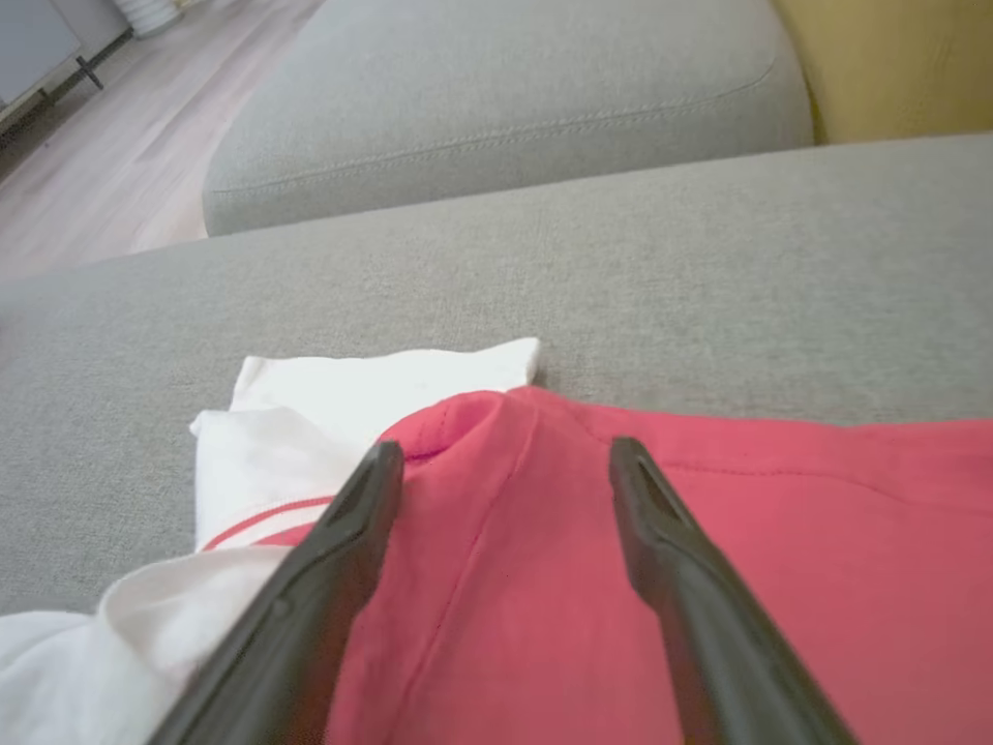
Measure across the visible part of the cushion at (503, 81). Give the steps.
True size ≈ 50.9 cm
Edges: (233, 123), (786, 39)
Apparent size = √((786 − 233)² + (123 − 39)²) = 559 px
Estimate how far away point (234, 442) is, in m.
0.17
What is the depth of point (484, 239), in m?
0.25
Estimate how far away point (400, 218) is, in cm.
29.3
